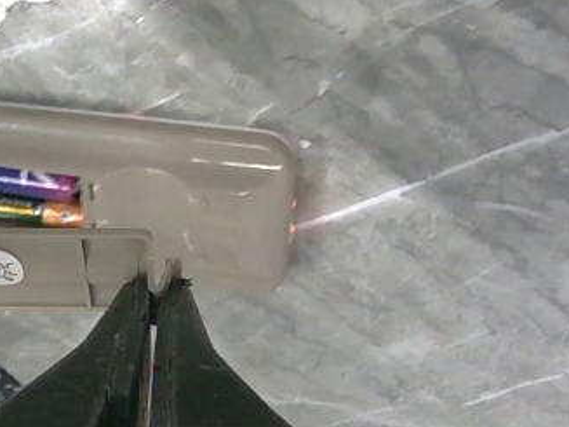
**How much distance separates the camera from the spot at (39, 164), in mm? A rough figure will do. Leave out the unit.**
210

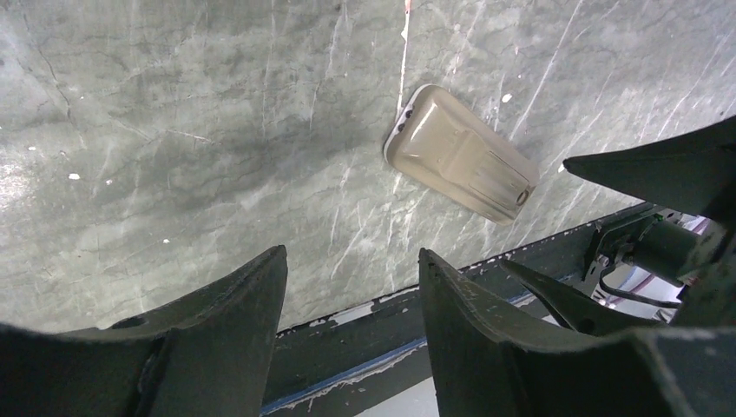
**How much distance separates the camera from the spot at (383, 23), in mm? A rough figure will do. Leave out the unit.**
179

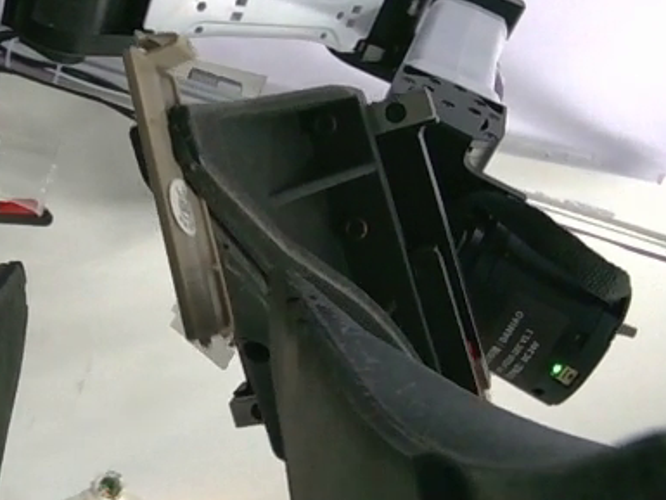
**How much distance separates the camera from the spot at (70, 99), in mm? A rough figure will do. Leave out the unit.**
955

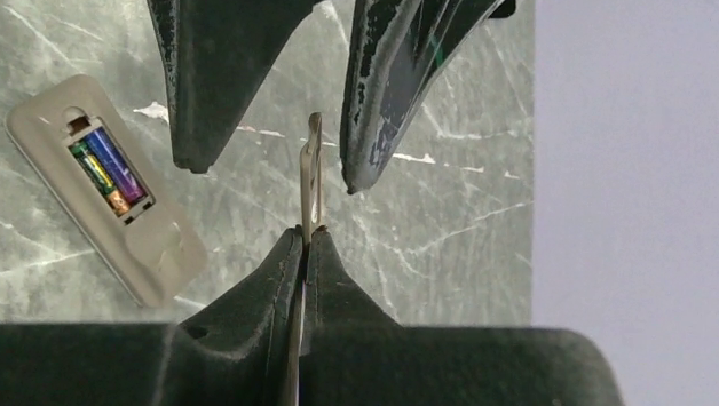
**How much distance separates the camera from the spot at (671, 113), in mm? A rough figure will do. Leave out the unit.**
638

